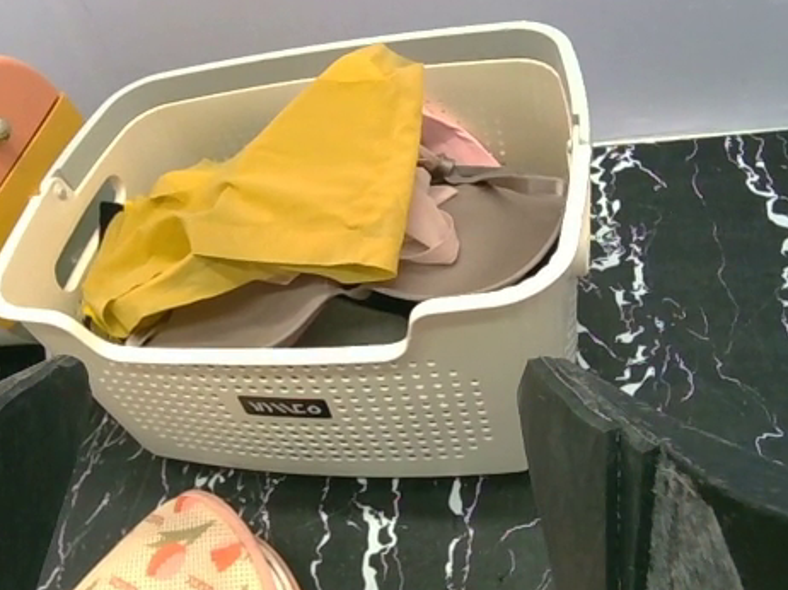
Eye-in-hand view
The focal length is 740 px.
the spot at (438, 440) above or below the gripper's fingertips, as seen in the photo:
below
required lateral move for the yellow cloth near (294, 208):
left
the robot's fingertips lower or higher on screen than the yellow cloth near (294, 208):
lower
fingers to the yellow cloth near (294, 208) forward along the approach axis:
24.4 centimeters
